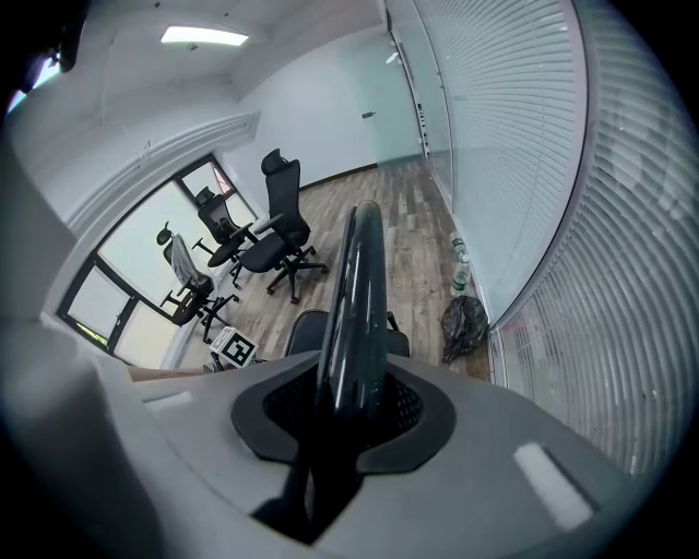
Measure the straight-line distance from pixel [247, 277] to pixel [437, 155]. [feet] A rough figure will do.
around 9 ft
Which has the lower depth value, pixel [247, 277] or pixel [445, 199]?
pixel [445, 199]
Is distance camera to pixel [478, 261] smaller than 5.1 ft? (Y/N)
Y
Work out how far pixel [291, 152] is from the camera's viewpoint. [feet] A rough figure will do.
around 9 ft
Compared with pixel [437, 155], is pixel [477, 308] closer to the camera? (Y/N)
Y
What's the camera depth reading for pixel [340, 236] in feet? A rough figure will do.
around 6 ft
